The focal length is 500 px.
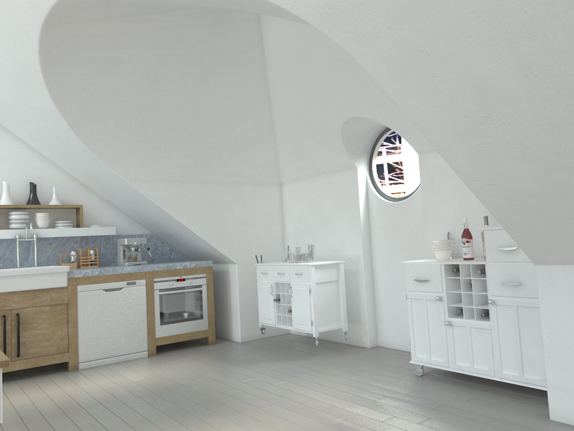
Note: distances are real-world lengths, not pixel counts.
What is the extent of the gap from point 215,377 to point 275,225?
2355mm

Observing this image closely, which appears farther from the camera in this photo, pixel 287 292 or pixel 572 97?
pixel 287 292

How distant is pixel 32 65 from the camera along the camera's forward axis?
388 cm

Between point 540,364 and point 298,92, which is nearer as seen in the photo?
point 540,364

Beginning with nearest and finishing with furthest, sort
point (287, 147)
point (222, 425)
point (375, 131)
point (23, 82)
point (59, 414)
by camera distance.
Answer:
point (222, 425) < point (59, 414) < point (23, 82) < point (375, 131) < point (287, 147)

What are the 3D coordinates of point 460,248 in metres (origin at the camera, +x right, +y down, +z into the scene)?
(1.48, 0.41, 4.25)

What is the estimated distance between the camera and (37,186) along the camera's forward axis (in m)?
5.68

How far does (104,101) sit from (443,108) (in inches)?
128

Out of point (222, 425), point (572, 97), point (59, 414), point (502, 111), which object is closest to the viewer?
point (572, 97)

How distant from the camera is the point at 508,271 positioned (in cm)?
336

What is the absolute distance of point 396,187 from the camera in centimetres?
4149

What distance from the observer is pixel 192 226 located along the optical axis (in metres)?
5.57

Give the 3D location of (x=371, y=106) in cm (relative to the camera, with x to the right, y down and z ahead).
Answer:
(76, -84, 446)

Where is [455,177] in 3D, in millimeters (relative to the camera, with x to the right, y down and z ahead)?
(1456, -198, 4295)

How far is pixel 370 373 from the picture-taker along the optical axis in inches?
163

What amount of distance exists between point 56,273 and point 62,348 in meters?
0.72

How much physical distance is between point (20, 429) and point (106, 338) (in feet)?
5.82

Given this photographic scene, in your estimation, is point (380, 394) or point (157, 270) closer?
point (380, 394)

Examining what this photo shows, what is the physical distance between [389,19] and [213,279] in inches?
191

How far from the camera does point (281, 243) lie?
627cm

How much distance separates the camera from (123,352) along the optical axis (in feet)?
16.9

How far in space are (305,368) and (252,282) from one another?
1.73 metres

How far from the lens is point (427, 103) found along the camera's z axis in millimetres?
2300
